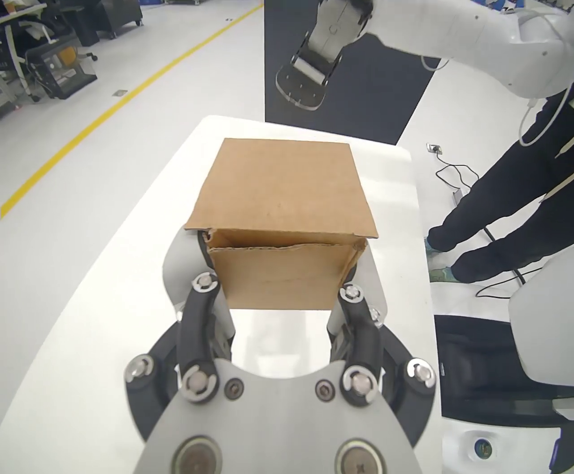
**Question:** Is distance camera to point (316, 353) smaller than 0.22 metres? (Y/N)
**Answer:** N

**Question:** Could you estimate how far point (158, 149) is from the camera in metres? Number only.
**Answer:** 1.543

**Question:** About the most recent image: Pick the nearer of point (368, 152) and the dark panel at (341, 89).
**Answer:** point (368, 152)

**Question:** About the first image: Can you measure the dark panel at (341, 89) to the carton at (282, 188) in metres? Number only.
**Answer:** 1.143

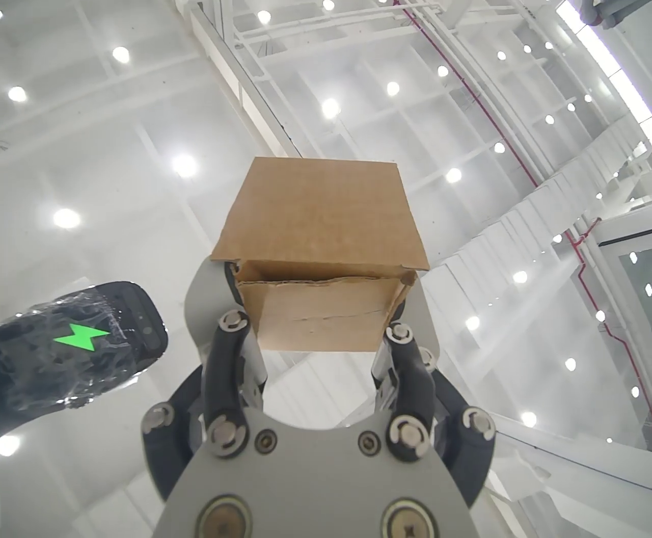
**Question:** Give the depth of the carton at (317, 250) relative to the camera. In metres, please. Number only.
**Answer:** 0.099

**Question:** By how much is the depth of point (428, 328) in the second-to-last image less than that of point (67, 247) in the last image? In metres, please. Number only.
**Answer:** 3.973

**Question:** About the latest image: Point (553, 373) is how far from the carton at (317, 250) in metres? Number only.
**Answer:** 9.251

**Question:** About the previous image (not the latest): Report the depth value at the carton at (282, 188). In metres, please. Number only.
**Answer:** 0.109

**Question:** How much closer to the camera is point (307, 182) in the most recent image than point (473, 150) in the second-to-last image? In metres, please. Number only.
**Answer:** 1.688

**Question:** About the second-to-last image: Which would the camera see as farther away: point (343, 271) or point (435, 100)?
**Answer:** point (435, 100)

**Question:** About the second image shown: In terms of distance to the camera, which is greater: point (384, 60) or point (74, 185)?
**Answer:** point (384, 60)

